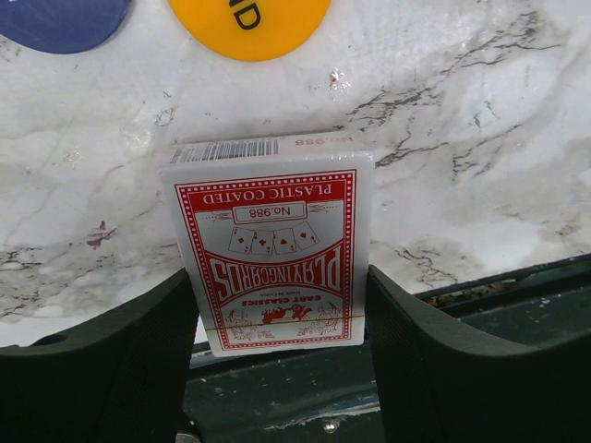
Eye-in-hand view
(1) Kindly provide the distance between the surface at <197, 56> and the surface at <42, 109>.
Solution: ~5.3 centimetres
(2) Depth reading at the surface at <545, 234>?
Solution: 17.0 centimetres or so.
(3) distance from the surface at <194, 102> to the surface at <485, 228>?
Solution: Around 13.4 centimetres.
